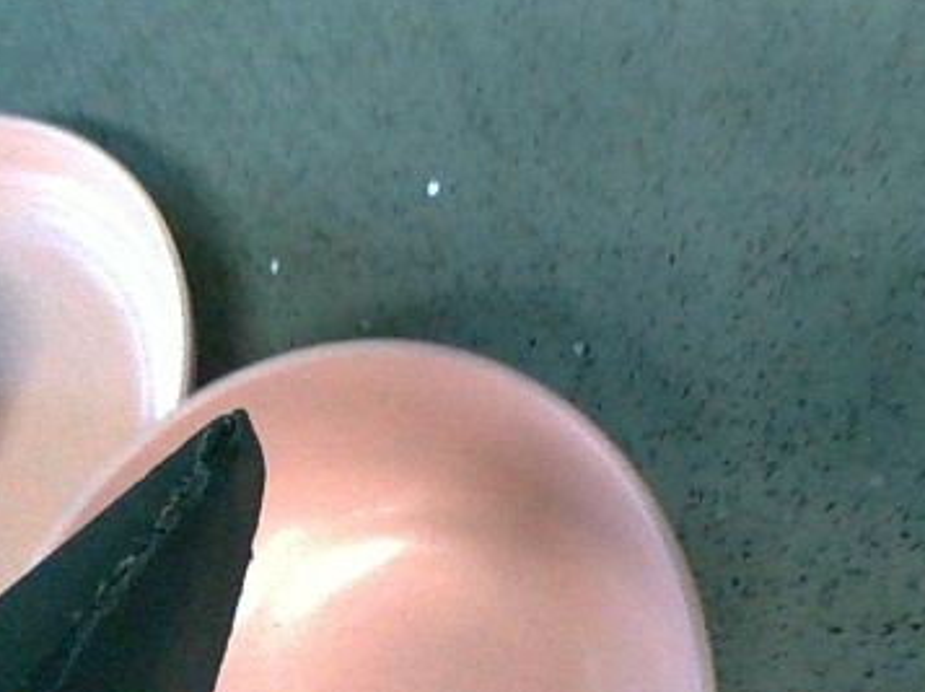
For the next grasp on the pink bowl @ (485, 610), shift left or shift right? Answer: left
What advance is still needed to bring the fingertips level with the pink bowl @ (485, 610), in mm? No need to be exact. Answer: 79
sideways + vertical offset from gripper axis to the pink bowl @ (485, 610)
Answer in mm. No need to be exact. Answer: left 25; down 125
